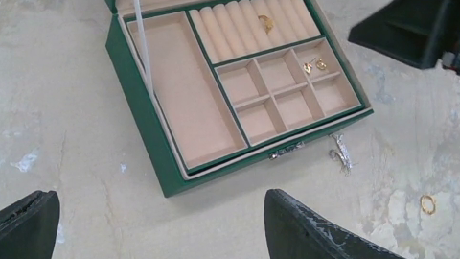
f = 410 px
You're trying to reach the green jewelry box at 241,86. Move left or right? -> Right.
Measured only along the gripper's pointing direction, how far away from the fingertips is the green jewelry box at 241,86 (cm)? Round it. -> Approx. 22 cm.
